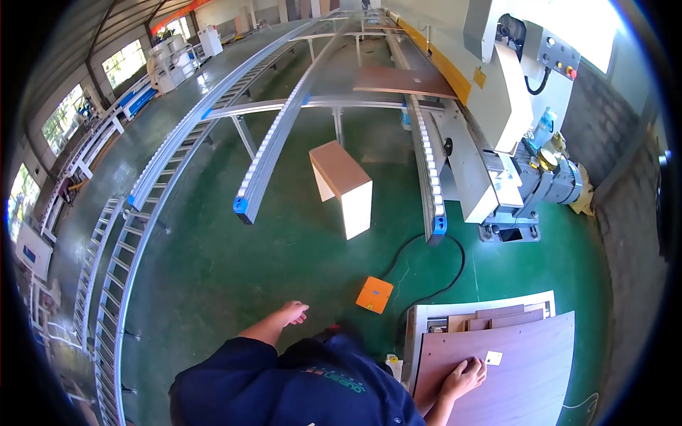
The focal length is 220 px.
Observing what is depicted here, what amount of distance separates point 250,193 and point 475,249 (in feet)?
5.511

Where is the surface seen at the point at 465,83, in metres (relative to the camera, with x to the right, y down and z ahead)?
(0.648, -0.651, 0.877)

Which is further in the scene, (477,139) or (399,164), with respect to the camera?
(399,164)

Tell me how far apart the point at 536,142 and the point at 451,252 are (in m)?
1.054

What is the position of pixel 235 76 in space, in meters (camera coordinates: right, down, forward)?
(-1.057, -1.293, 1.694)

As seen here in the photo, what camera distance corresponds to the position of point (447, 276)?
4.725 feet

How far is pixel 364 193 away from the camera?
130.5cm

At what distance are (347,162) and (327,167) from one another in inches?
5.28

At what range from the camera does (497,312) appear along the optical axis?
53.9 cm

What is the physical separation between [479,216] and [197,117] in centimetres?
199.0

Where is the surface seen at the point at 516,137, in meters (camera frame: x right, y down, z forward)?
(0.699, -0.276, 0.635)

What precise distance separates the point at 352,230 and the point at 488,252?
3.847 feet

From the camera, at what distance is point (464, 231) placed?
5.229 feet

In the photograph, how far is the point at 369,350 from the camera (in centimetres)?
117.4

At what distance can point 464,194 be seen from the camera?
96.5cm

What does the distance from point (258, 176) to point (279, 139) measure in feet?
0.827

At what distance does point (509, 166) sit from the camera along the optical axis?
72.5cm

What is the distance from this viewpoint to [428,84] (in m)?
1.106

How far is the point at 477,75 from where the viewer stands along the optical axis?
2.402 feet
